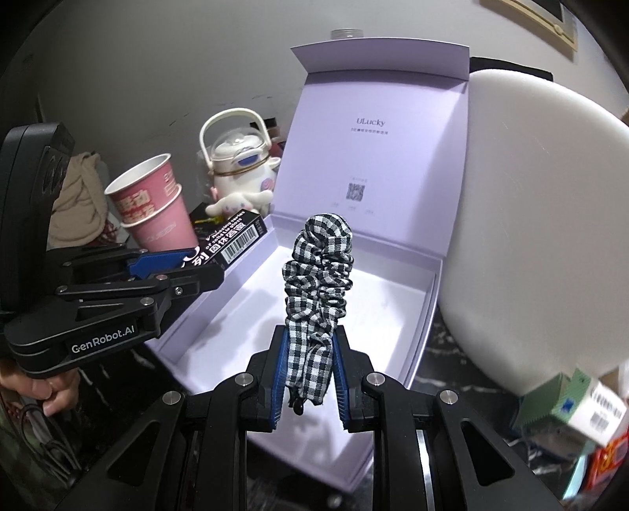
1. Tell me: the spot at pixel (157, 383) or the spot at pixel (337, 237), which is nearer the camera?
the spot at pixel (337, 237)
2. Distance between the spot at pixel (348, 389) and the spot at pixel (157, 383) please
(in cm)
about 25.7 centimetres
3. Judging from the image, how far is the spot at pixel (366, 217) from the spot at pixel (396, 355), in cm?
about 14.8 centimetres
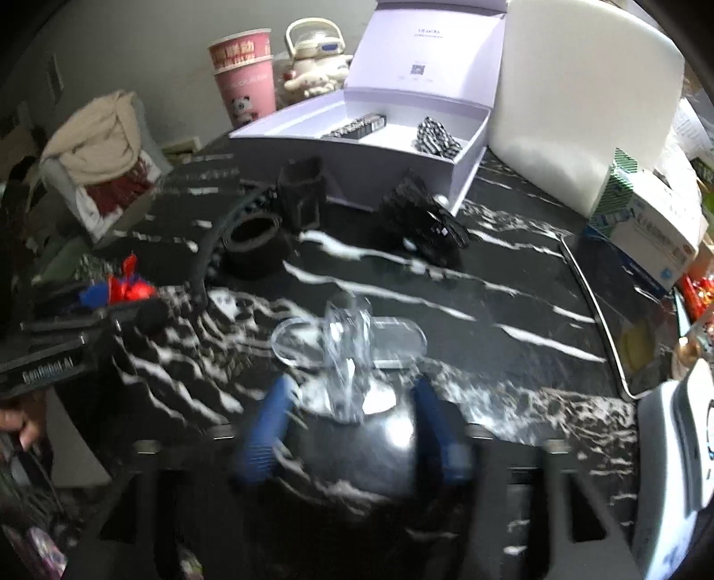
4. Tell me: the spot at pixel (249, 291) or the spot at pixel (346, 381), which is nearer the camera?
the spot at pixel (346, 381)
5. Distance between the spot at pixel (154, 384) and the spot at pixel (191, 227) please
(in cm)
about 15.8 centimetres
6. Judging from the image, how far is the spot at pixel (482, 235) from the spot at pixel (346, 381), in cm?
about 15.2 centimetres
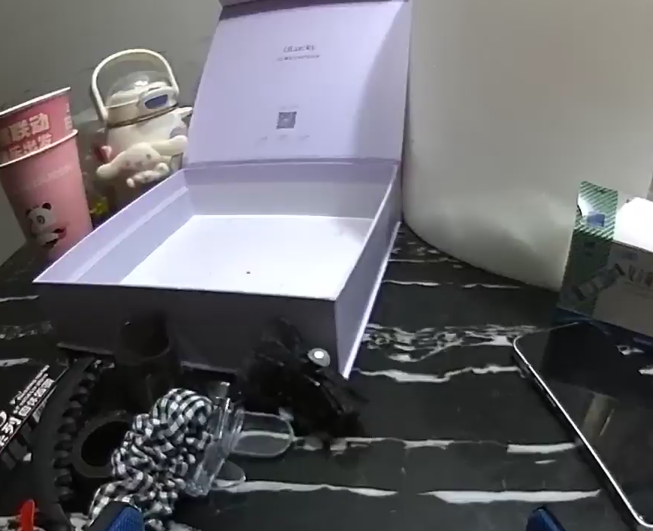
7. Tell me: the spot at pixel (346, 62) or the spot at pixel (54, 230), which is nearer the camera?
the spot at pixel (54, 230)
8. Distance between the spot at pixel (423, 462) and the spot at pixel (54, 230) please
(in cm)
about 36.4 centimetres
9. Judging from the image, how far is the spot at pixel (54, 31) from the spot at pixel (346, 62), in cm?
about 56.1 centimetres
